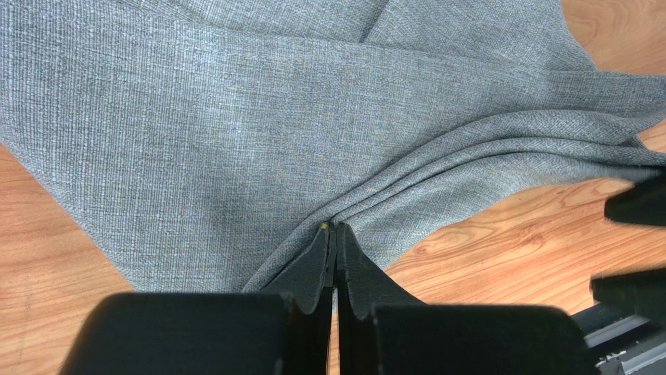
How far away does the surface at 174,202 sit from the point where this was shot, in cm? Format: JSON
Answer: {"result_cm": 13.1}
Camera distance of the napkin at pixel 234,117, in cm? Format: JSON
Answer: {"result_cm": 13.3}
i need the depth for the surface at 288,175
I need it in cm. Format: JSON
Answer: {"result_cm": 14.3}
